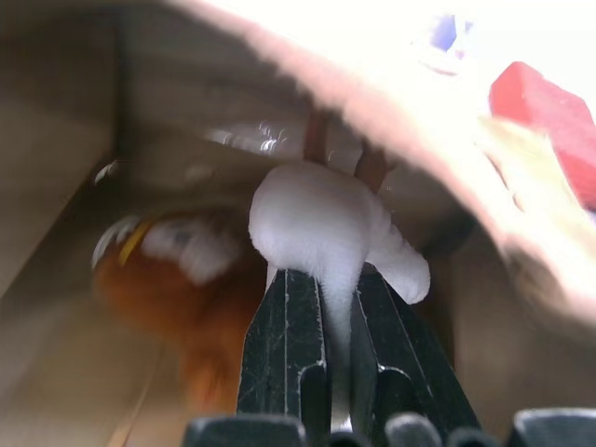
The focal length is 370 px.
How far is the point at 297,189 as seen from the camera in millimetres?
90

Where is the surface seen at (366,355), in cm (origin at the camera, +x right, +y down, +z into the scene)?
(1.3, 2.3, 6.5)

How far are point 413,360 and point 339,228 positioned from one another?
0.031m

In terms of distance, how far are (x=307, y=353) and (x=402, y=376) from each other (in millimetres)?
16

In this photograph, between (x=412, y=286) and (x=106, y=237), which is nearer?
(x=412, y=286)

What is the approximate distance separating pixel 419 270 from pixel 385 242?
0.029 metres

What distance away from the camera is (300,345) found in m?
0.063

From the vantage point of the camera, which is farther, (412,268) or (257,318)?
(412,268)

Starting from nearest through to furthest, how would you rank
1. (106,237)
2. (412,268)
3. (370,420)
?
(370,420) < (412,268) < (106,237)

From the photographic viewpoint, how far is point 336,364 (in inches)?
2.82

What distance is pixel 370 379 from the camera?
63 mm

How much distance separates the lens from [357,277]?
7.7 centimetres

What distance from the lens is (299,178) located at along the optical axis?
0.306 ft

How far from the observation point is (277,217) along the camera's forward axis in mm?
85

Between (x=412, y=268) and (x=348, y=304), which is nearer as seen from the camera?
(x=348, y=304)

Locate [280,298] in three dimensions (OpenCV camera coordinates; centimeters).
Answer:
(-0.3, 1.5, 7.3)

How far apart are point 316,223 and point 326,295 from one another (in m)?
0.017

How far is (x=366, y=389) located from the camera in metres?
0.064

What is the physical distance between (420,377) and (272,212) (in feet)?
0.151

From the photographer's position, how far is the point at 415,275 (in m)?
0.117

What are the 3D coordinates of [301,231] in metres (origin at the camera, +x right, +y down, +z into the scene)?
(0.002, 0.001, 0.081)

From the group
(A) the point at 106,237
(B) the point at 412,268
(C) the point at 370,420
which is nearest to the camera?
(C) the point at 370,420
